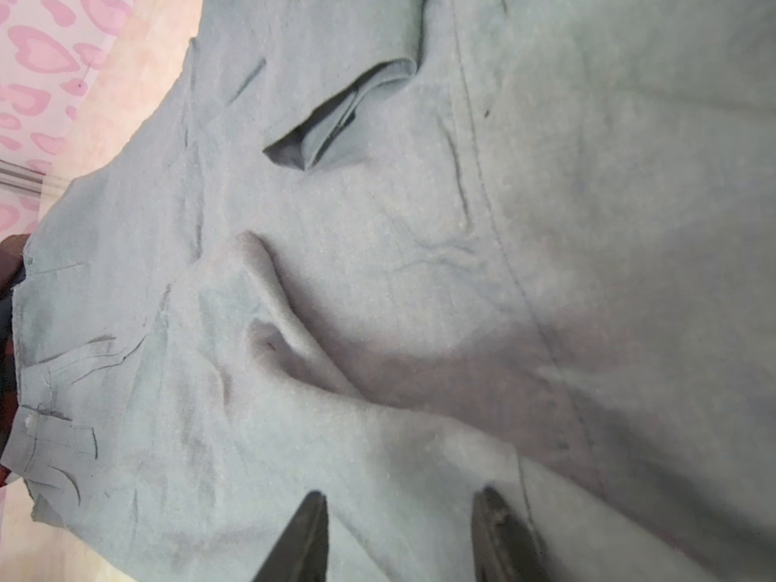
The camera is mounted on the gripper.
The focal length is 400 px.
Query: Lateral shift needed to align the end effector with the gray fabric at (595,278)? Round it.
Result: 0.05 m to the right
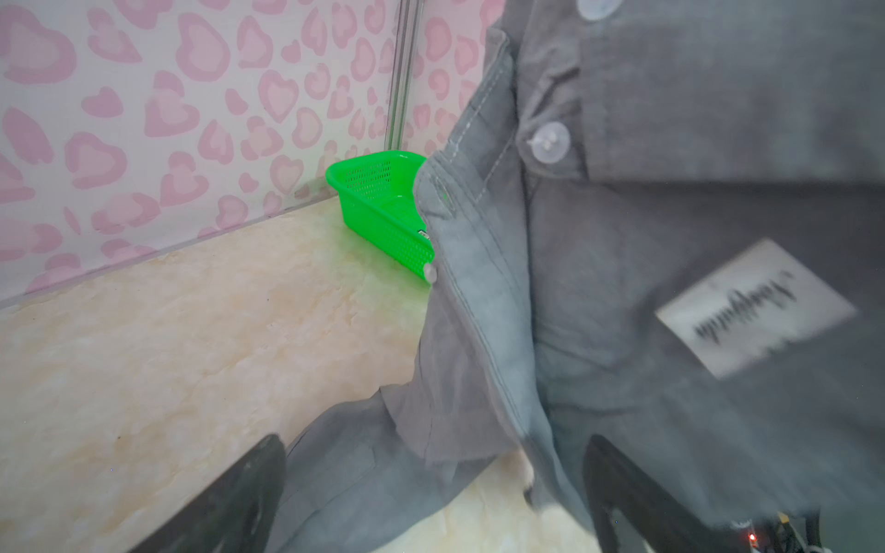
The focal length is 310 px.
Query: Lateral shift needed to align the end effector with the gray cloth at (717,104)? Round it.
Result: 0.07 m to the right
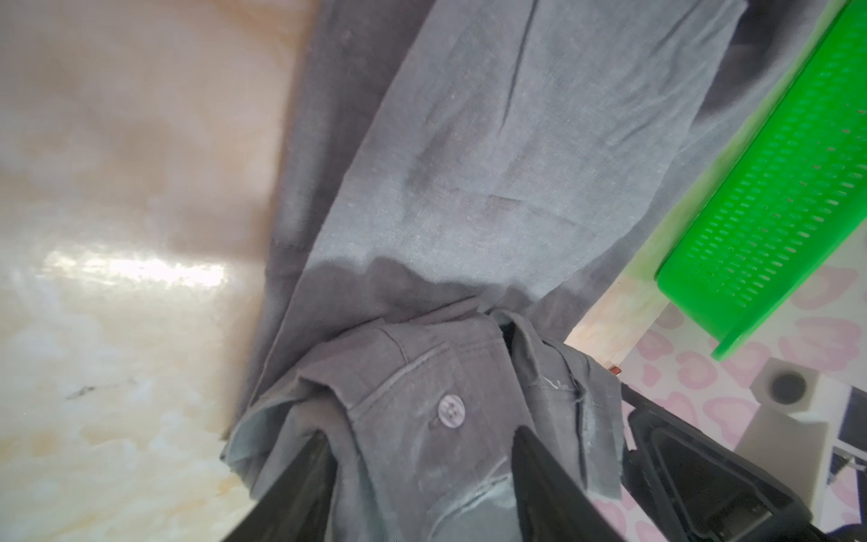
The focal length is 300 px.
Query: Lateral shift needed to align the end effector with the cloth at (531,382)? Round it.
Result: 0.06 m to the right
